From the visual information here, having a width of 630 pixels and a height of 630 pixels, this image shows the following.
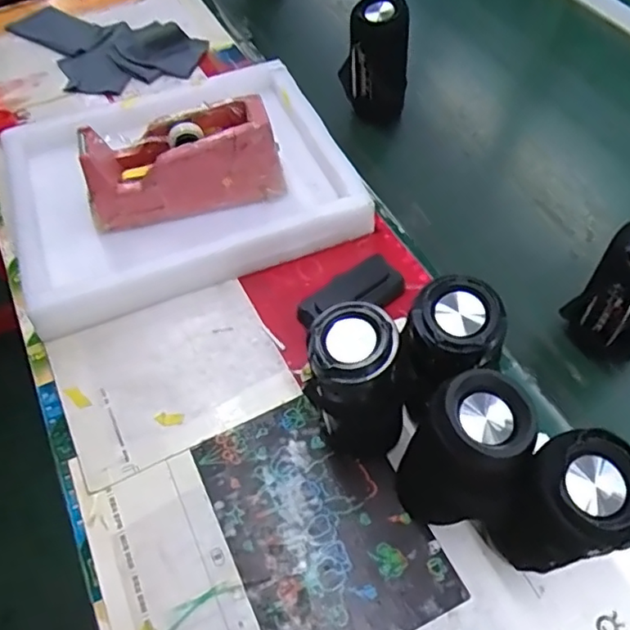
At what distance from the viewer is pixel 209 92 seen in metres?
0.746

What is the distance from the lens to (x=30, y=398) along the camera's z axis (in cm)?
162.6

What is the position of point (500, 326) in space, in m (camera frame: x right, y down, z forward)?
(0.123, 0.008, 0.399)

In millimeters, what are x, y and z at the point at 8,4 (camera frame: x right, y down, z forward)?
(-532, -539, 1012)

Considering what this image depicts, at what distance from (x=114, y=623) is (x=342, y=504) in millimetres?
186

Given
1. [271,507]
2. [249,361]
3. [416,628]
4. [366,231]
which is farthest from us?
[366,231]

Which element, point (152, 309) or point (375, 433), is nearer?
point (375, 433)

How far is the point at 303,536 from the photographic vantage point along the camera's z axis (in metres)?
0.462

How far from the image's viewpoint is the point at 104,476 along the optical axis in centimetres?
49.2

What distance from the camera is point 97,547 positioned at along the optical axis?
46.1cm

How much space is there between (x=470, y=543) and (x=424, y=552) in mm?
36

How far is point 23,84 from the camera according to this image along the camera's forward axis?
0.809 m

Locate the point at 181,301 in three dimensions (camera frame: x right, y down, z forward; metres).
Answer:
(-0.134, -0.014, 0.595)

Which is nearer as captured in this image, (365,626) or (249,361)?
(365,626)

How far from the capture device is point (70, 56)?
0.866 meters

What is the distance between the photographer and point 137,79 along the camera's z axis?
0.823m

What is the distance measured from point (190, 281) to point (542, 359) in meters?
0.347

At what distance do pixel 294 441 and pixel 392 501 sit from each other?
3.70 inches

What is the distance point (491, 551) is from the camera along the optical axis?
0.455m

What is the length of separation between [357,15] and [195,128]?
23.6 cm

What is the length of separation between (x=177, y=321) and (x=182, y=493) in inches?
6.81

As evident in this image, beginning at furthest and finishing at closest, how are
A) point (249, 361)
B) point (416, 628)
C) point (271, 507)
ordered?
point (249, 361) > point (271, 507) > point (416, 628)
